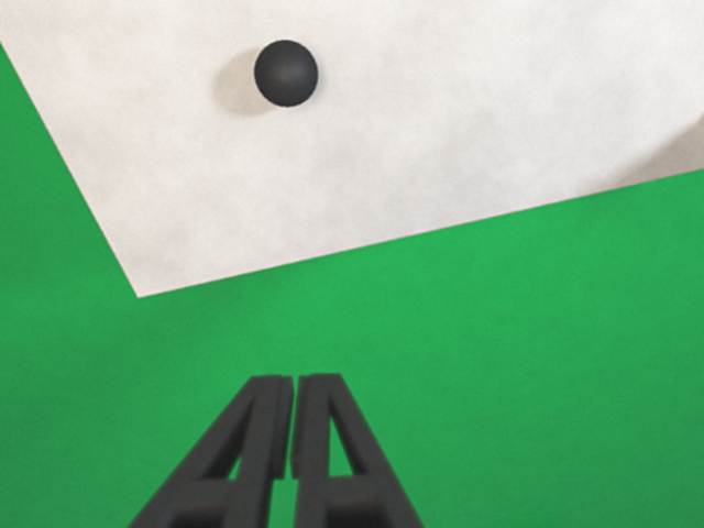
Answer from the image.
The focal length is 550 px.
Query: Farther one, pixel column 634, row 47 or pixel column 364, row 287?
Result: pixel column 364, row 287
Query: what depth is the ball @ column 286, row 73 at
In inches, please.
Result: 13.7
Query: Is the distance from the camera to pixel column 684, row 161 greater than the distance to pixel column 17, row 310?
Result: No.
